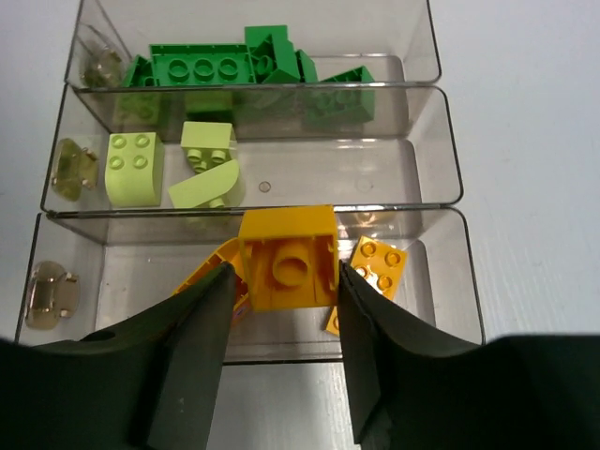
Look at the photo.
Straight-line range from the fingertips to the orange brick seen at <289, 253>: 2.9 centimeters.
